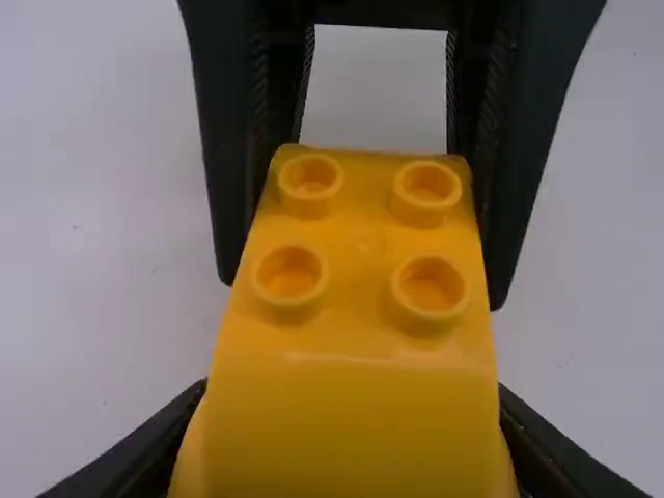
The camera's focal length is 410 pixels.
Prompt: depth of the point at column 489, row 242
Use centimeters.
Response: The depth is 6.4 centimeters.

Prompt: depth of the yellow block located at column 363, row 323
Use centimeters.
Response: The depth is 5.2 centimeters.

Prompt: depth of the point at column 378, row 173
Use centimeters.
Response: The depth is 6.8 centimeters.

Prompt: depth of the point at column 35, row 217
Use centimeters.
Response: The depth is 13.5 centimeters.

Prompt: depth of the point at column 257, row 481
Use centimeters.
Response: The depth is 5.3 centimeters.

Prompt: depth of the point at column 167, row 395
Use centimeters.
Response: The depth is 10.1 centimeters.

